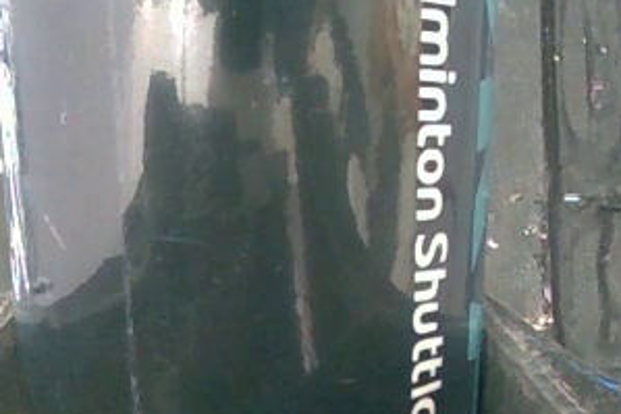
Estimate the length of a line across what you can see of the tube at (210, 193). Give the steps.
Actual size ≈ 5.7 cm
Edges: (11, 193), (484, 193)
Size in the image = 484 - 11 = 473 px
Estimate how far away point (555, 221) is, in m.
0.279
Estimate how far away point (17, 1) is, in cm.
10.3
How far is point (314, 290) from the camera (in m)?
0.099
